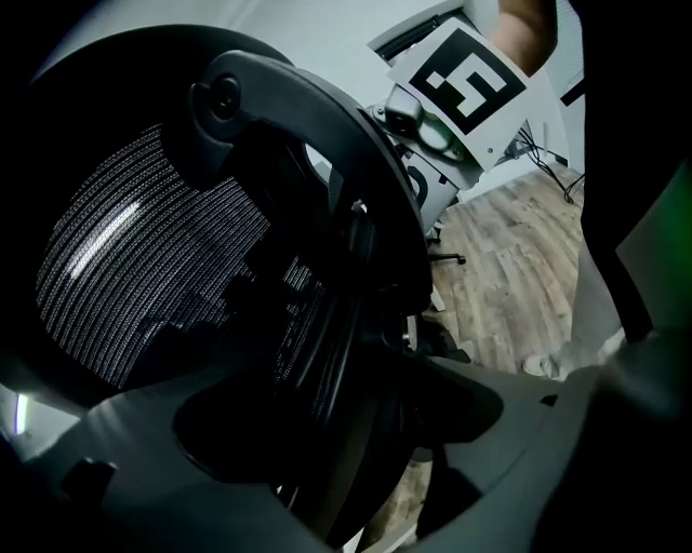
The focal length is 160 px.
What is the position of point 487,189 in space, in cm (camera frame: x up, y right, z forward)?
(97.3, 154.9, 133.4)

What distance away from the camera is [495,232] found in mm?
1046

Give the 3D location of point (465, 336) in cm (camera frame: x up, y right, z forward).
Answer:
(-36.7, 74.0, 85.1)

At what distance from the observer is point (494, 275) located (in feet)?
2.958

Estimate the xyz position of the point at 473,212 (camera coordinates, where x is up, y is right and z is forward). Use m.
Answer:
(0.666, 1.286, 1.347)

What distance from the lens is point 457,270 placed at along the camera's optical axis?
1.161 meters

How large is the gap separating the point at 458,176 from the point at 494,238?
1.463m

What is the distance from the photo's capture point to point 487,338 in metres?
0.745

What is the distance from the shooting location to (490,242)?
3.444 feet

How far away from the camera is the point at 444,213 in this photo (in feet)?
5.465

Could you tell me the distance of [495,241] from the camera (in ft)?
3.320

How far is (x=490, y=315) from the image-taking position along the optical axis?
79.9 cm

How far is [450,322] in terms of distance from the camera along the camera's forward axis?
38.61 inches
